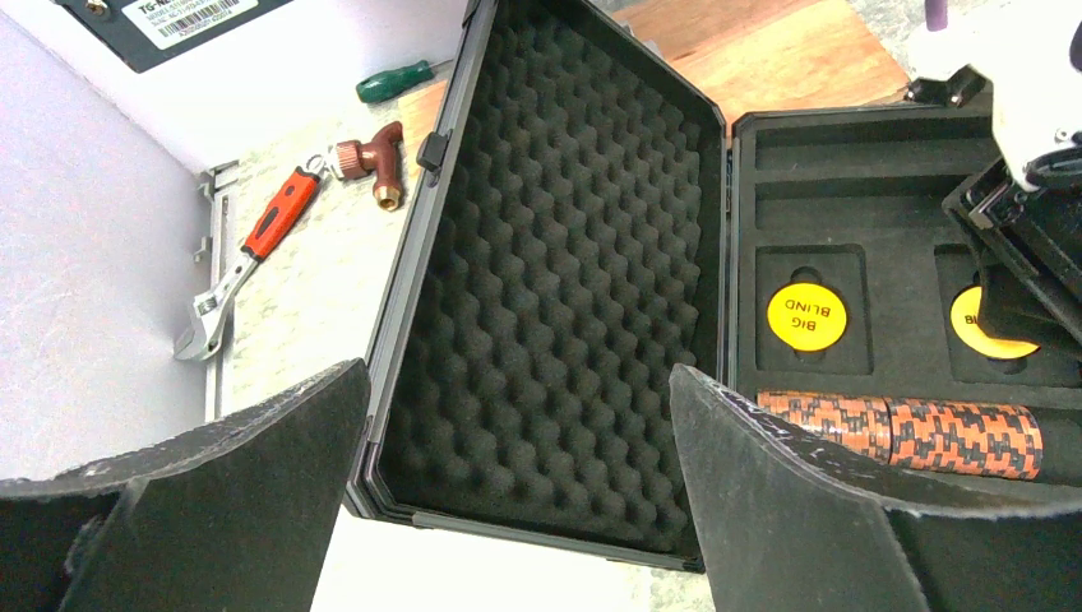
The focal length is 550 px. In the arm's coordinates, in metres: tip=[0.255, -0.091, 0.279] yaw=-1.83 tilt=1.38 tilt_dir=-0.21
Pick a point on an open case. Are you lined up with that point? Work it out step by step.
Open case: at (562, 295)
Going straight down, the gripper lands at: (598, 481)
Error right in the picture ~ -0.011 m
Error up in the picture ~ 0.092 m
Picture right, in the arm's axes = (cos(yaw), sin(yaw)) = (cos(-1.83), sin(-1.83)) = (-0.256, -0.967)
Picture up, in the arm's axes = (-sin(yaw), cos(yaw)) = (0.967, -0.256)
Move = error right * picture right + error up * picture up = -0.011 * (-0.256, -0.967) + 0.092 * (0.967, -0.256) = (0.092, -0.013) m
New position = tip + move = (0.255, -0.091) + (0.092, -0.013) = (0.347, -0.104) m
Length of the move = sqrt(0.092**2 + (-0.013)**2) = 0.093 m
Lined up (within 0.02 m)? 0.093 >= 0.02, so no
